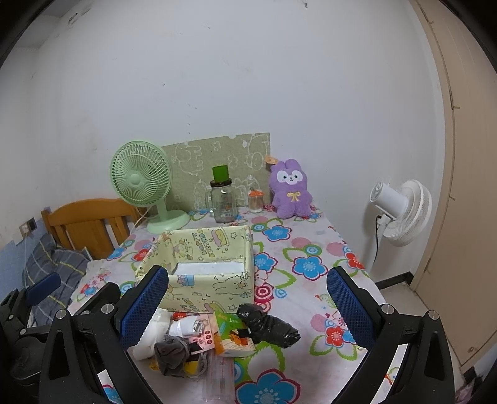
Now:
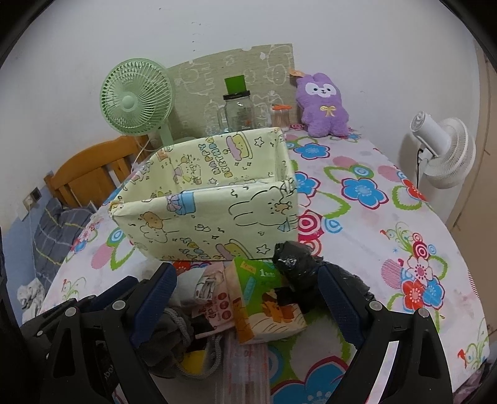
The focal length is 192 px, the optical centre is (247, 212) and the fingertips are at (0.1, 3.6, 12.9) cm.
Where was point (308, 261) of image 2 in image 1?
[256, 314]
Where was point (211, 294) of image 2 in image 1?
[201, 330]
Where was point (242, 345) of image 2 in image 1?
[218, 357]
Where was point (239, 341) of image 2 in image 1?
[216, 354]
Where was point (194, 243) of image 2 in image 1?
[190, 302]
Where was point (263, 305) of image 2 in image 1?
[230, 335]
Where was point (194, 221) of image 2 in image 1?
[192, 290]
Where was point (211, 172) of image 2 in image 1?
[200, 253]
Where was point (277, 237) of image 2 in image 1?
[240, 300]
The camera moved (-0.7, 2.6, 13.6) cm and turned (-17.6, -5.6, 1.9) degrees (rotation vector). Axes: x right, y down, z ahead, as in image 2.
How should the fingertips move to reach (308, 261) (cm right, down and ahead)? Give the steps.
In image 1: (256, 314)
Lens distortion: large, but it mostly cancels out here
Corrected for the turn = (256, 314) rotated by (17.6, 5.6, -1.9) degrees = (275, 247)
Shift in x = 275 − 308 = -33 px
Pixels from centre = 275 − 247 = 28 px
Depth = (focal length × move right − pixels from centre × move ahead) / shift = (192 × (-0.7) − 28 × 13.6) / (-33) = (-134.4 − 380.8) / (-33) = -515.2 / (-33) = 15.6 cm
Right of the camera ≈ 5.4 cm
Down from the camera ≈ 4.2 cm
Offset = (right, down, depth) − fingertips = (5.4, 4.2, 15.6) − (0.1, 3.6, 12.9) = (5.3, 0.6, 2.7) cm
Between the fingers? no
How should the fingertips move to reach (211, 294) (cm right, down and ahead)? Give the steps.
In image 1: (201, 330)
Lens distortion: too large to triangulate
Depth by eye ≈ 15.5 cm
Right of the camera ≈ -3.1 cm
Down from the camera ≈ 7.2 cm
Offset = (right, down, depth) − fingertips = (-3.1, 7.2, 15.5) − (0.1, 3.6, 12.9) = (-3.2, 3.6, 2.6) cm
Between the fingers? no
